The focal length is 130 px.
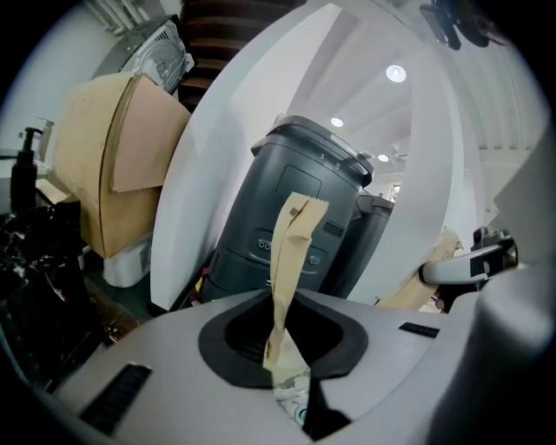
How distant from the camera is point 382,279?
42.6 cm

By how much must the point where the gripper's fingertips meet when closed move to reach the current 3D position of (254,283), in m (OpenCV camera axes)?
(-0.098, 0.196, 0.403)

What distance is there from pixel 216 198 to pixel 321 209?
2.204 feet

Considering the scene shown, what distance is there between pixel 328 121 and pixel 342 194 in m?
5.61

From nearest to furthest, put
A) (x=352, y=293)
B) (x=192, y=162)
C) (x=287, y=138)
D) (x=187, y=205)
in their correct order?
(x=192, y=162), (x=187, y=205), (x=287, y=138), (x=352, y=293)

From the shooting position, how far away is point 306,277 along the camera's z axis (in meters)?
0.56

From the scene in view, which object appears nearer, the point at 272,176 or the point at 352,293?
the point at 272,176

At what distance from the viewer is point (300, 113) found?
4.06 m

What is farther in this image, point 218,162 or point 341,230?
point 341,230

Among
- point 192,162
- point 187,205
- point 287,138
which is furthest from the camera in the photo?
point 287,138

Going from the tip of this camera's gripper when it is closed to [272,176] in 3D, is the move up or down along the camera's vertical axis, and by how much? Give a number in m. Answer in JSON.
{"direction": "up", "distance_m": 0.223}

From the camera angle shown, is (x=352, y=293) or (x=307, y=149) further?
(x=352, y=293)

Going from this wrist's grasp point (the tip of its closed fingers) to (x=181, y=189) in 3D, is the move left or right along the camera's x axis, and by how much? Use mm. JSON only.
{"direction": "left", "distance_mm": 299}

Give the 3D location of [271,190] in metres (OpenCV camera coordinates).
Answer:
(-0.019, -0.119, 0.461)

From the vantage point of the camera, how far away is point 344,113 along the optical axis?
3704 mm

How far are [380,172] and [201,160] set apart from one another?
7.09 metres

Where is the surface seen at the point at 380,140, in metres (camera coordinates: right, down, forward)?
(4.247, -3.443, 4.012)

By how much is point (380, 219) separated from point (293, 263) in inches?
35.22

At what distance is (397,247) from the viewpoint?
412 mm

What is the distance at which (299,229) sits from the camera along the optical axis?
0.09m

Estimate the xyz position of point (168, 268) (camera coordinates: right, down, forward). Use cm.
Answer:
(-39.0, 16.1, 38.2)

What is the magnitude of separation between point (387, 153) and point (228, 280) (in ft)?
23.22

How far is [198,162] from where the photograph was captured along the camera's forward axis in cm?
34.0

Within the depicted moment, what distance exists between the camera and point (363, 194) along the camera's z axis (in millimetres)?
836

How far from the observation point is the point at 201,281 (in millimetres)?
549

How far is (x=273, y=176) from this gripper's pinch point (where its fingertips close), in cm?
41.1

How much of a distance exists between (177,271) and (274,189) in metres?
0.52
